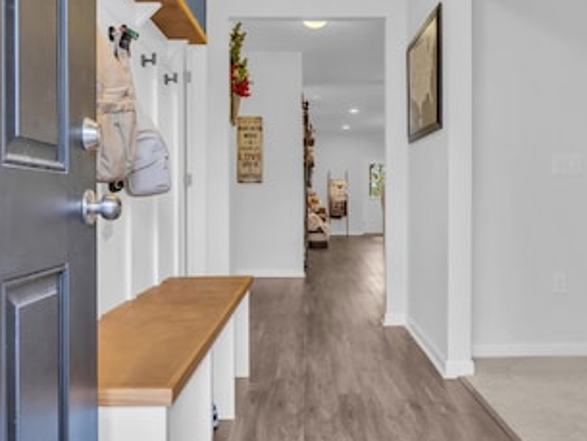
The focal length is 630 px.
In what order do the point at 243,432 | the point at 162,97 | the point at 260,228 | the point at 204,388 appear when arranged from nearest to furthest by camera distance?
the point at 204,388 < the point at 243,432 < the point at 162,97 < the point at 260,228

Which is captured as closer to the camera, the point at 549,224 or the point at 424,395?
the point at 424,395

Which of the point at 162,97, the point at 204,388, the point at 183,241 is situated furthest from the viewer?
the point at 183,241

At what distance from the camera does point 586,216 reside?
3.29 metres

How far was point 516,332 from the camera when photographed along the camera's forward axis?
334 centimetres

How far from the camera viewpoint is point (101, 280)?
2.08 metres

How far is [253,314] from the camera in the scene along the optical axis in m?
4.65

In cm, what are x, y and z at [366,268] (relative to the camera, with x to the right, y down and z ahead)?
(88, 56, 750)

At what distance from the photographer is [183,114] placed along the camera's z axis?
3748 mm

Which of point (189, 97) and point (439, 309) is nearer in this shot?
point (439, 309)

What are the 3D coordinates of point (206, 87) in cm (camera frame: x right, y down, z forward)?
(-58, -89, 421)

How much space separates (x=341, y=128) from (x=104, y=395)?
12.0 m

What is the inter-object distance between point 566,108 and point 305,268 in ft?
14.8

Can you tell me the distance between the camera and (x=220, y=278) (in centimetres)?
298

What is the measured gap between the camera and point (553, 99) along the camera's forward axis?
10.7ft

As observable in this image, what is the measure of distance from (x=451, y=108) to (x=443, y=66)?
0.25m

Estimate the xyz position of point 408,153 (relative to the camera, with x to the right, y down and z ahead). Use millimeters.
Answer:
(774, -454, 4157)

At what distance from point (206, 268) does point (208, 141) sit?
86 cm

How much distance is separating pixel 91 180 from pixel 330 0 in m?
3.47

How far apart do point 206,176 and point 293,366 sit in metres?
1.60

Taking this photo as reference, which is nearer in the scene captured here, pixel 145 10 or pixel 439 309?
pixel 145 10

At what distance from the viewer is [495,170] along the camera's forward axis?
3290 millimetres

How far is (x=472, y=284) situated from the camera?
129 inches
